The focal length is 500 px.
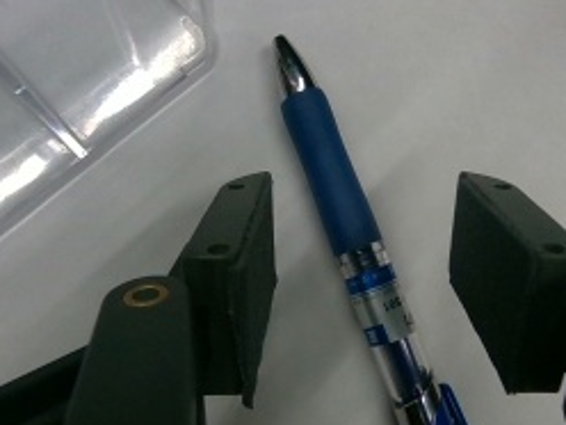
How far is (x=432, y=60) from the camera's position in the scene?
133mm

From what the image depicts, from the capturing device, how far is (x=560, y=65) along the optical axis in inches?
5.34

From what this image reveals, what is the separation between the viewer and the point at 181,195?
0.398ft

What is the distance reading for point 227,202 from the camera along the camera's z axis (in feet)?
0.303

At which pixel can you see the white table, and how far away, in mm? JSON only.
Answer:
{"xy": [532, 65], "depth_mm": 135}

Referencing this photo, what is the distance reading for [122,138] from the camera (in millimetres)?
123

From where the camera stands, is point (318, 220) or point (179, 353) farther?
point (318, 220)

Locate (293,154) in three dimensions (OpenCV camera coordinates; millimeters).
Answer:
(3, -14, 125)

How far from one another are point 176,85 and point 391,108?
54 mm

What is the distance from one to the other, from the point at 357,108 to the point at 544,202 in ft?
0.186

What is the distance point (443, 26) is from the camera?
13.5 centimetres

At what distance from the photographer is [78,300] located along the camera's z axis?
11.5cm

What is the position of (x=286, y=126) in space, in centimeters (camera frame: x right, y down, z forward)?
(0.1, -2.1, 12.1)

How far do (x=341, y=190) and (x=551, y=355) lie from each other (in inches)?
2.21

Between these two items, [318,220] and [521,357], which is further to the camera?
[318,220]

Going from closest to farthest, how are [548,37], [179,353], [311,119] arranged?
[179,353]
[311,119]
[548,37]

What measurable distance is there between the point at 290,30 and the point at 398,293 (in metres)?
0.073

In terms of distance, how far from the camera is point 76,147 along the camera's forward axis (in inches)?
4.78

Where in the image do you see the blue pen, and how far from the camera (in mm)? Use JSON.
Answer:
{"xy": [361, 270], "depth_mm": 110}
